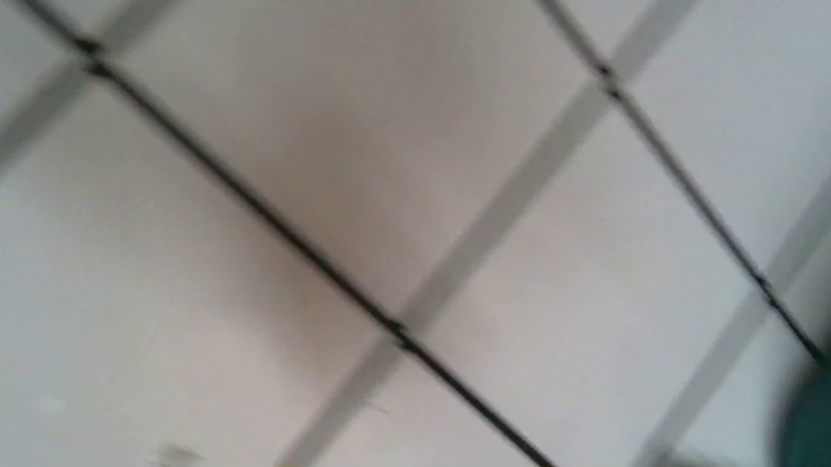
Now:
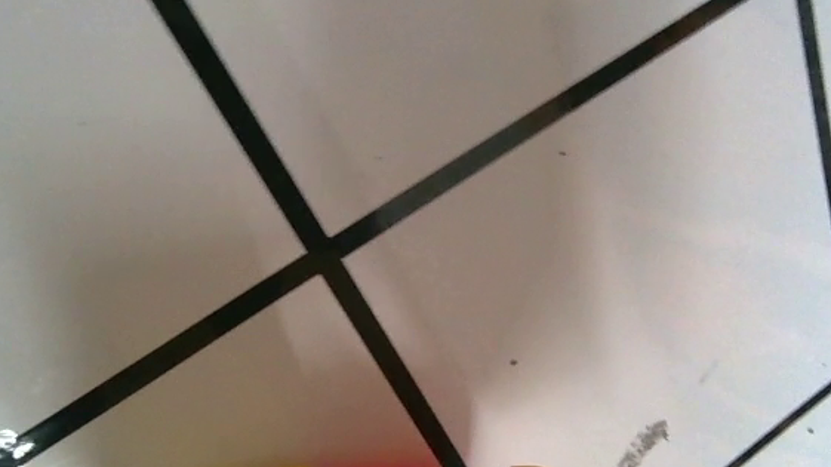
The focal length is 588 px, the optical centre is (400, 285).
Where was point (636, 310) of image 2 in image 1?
[93, 367]
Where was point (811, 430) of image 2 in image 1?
[383, 411]
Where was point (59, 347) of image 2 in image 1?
out of view
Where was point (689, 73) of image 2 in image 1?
[38, 178]
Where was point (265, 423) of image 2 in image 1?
out of view
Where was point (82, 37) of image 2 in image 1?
out of view
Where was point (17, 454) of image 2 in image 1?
out of view
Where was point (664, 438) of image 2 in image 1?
[196, 460]
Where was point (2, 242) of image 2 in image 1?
out of view
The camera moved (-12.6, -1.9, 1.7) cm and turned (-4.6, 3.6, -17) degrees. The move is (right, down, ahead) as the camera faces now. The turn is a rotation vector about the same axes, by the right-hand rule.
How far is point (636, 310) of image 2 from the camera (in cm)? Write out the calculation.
In image 1: (93, 367)
Lens distortion: small
Corrected for the turn = (93, 367) rotated by (4.6, -3.6, 17) degrees = (41, 220)
Disparity in x = 41 - 636 = -595 px
Pixels from centre = 41 - 400 = -359 px
Depth = (focal length * move right - pixels from centre * move ahead) / disparity = (588 * (-12.6) - (-359) * 1.7) / (-595) = (-7408.8 - (-610.3)) / (-595) = -6798.5 / (-595) = 11.4 cm
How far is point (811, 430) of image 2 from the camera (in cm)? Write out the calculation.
In image 1: (383, 411)
Lens distortion: small
Corrected for the turn = (383, 411) rotated by (4.6, -3.6, 17) degrees = (318, 348)
Disparity in x = 318 - 811 = -493 px
Pixels from centre = 318 - 400 = -82 px
Depth = (focal length * move right - pixels from centre * move ahead) / disparity = (588 * (-12.6) - (-82) * 1.7) / (-493) = (-7408.8 - (-139.4)) / (-493) = -7269.4 / (-493) = 14.7 cm
